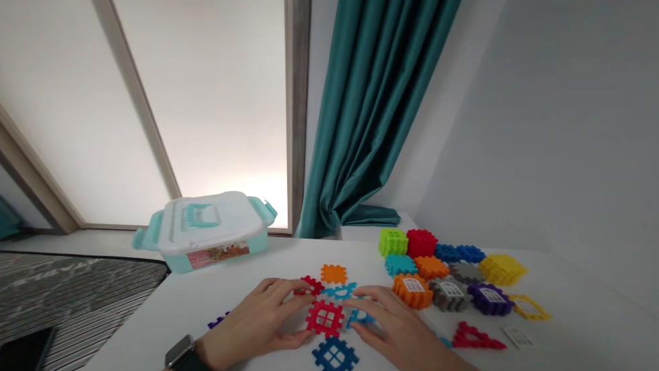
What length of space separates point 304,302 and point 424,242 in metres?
0.317

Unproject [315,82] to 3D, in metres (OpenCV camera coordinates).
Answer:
(-0.060, -0.573, 0.868)

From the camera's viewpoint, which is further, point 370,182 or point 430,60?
point 370,182

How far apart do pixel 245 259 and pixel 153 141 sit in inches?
44.23

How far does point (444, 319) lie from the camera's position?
38.2 cm

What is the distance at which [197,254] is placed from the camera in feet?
1.308

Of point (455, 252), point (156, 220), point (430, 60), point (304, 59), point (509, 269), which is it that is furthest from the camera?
point (304, 59)

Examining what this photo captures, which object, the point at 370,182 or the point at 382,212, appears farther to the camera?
the point at 382,212

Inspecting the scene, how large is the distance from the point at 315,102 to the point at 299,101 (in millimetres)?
69

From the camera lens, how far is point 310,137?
100.3cm

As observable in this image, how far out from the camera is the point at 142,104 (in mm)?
940

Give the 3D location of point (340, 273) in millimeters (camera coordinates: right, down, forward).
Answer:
(22, 250, 451)

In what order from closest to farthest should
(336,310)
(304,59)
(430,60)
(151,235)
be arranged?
(336,310), (151,235), (430,60), (304,59)

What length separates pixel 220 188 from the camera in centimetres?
132.6

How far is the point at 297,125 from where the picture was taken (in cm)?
96.4

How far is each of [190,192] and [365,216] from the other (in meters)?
1.129

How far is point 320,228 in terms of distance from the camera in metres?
1.234

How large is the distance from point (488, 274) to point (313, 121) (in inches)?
35.43

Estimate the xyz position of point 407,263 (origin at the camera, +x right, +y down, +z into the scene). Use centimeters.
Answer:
(16.1, 21.9, 45.5)

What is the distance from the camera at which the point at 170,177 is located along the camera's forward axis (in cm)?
120.6

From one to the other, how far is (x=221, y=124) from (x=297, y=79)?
0.555 m

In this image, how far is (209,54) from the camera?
97.8 cm

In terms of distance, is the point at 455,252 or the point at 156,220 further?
the point at 455,252
